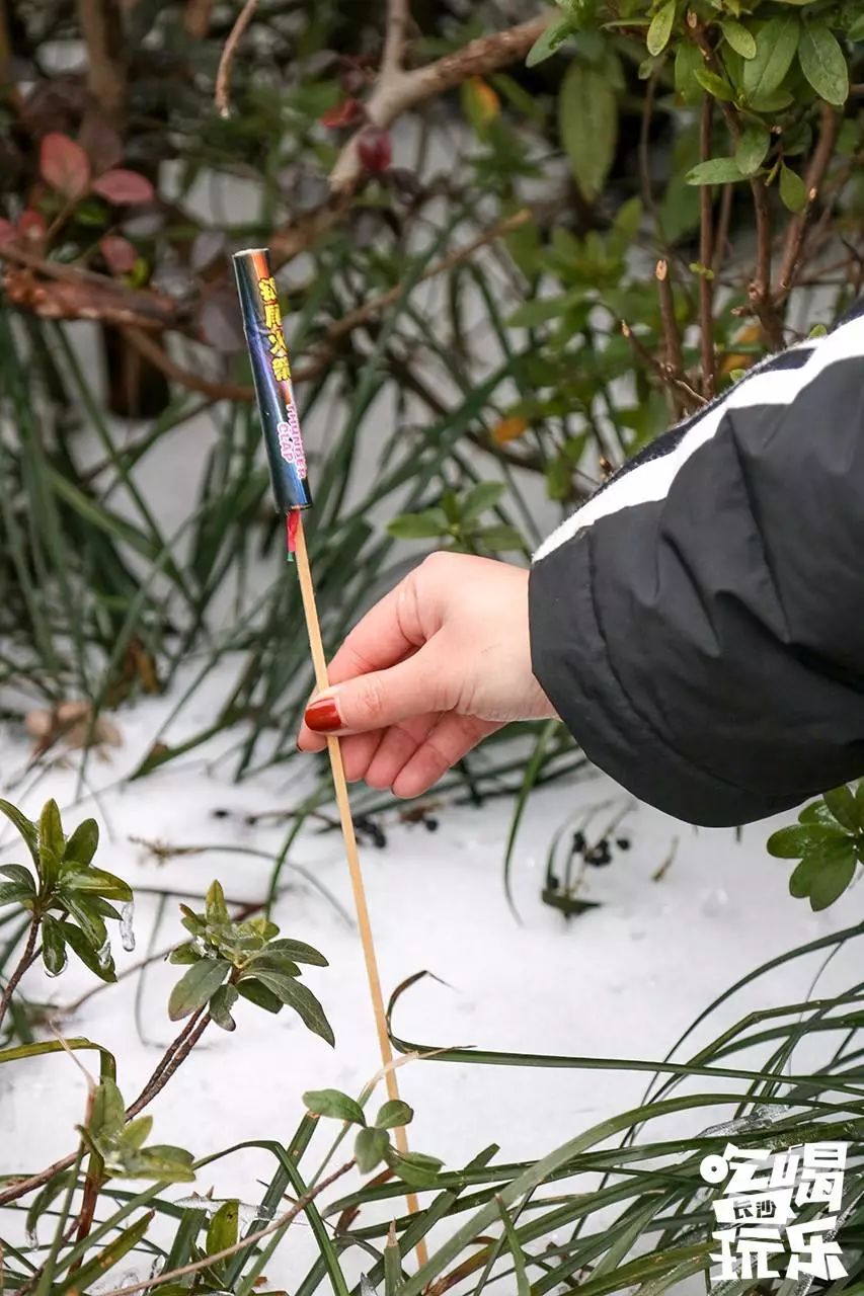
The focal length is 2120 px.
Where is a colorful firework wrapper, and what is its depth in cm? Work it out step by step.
Location: (272, 380)
Endpoints: (249, 248), (291, 531)
Size in the image = √((291 - 249)² + (531 - 248)²) = 286 px
Real size ≈ 10.5 cm
Distance = focal length × real size / size in the image = 2120 × 10.5 / 286 = 77.8 cm
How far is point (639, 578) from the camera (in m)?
0.744
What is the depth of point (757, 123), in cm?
85.5
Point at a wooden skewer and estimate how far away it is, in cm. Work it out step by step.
Location: (351, 843)
Endpoints: (300, 512), (419, 1259)
Size in the image = √((419 - 300)² + (1259 - 512)²) = 756 px
Real size ≈ 28.1 cm
Distance = focal length × real size / size in the image = 2120 × 28.1 / 756 = 78.8 cm
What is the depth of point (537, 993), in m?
0.993
